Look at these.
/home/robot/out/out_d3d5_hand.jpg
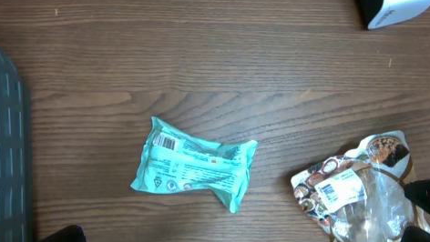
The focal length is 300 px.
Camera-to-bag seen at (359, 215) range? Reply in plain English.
The bag seen at (359, 215) sits 346 mm from the camera.
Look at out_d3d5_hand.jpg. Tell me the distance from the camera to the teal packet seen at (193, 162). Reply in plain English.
The z-distance from the camera to the teal packet seen at (193, 162) is 327 mm.
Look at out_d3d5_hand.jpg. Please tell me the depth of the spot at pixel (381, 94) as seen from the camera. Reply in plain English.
From where the picture was taken, the spot at pixel (381, 94) is about 389 mm away.
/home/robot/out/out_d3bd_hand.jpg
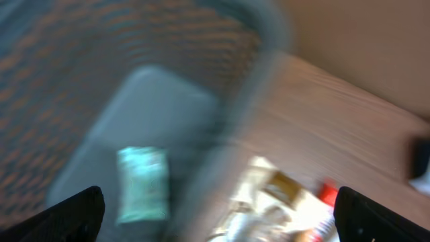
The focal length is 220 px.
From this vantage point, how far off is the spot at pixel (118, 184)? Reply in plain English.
The spot at pixel (118, 184) appears at a camera distance of 417 mm.
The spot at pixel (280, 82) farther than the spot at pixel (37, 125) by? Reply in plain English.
The distance from the camera to the spot at pixel (280, 82) exceeds that to the spot at pixel (37, 125) by 202 mm.
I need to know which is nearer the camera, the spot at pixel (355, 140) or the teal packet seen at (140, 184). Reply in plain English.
Out of the spot at pixel (355, 140) and the teal packet seen at (140, 184), closest to the camera is the teal packet seen at (140, 184).
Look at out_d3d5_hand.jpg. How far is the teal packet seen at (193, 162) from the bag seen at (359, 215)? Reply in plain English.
Measured point to point, the teal packet seen at (193, 162) and the bag seen at (359, 215) are 216 mm apart.
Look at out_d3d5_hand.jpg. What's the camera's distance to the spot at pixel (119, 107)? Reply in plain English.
The camera is separated from the spot at pixel (119, 107) by 360 mm.
